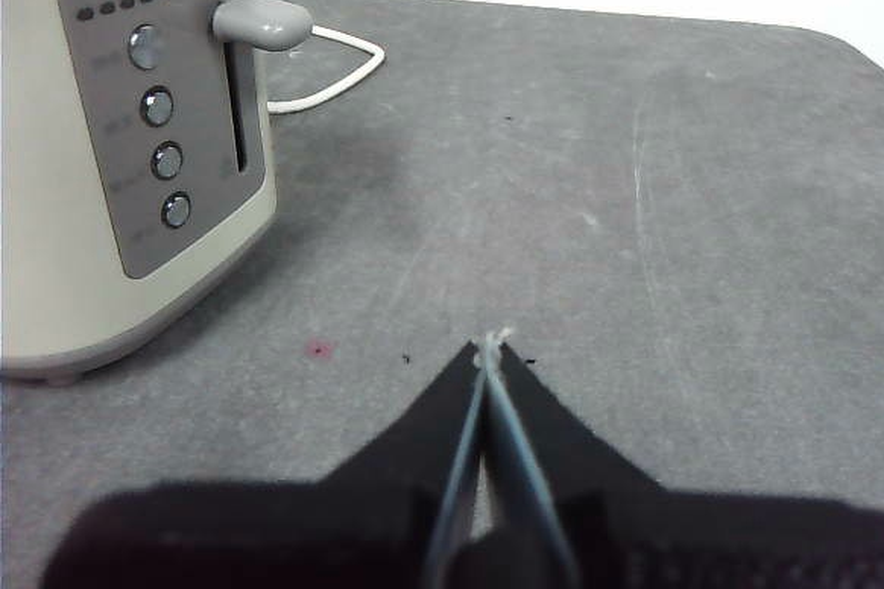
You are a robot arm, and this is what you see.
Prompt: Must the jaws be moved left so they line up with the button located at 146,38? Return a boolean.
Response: true

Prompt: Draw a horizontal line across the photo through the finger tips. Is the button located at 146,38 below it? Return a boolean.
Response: false

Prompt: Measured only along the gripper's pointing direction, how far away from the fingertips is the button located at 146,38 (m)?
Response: 0.111 meters

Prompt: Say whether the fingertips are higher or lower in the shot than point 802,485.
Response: higher

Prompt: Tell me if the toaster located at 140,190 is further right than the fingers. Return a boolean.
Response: false

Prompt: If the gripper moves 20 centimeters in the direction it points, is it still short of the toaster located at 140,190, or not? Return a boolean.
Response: false

